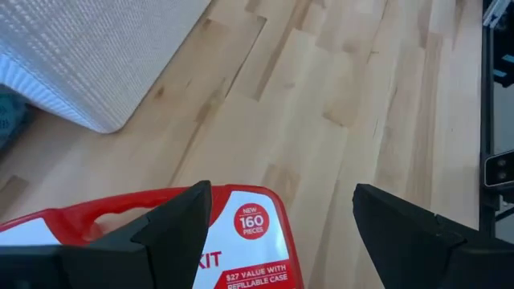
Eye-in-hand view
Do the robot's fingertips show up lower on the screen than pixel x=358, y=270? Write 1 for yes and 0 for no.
0
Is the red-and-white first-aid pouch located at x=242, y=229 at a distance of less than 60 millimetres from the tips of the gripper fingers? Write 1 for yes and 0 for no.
0
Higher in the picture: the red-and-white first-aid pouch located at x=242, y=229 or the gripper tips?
the gripper tips
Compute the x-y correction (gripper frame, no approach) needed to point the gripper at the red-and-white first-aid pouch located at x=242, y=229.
left by 25 millimetres; down by 89 millimetres
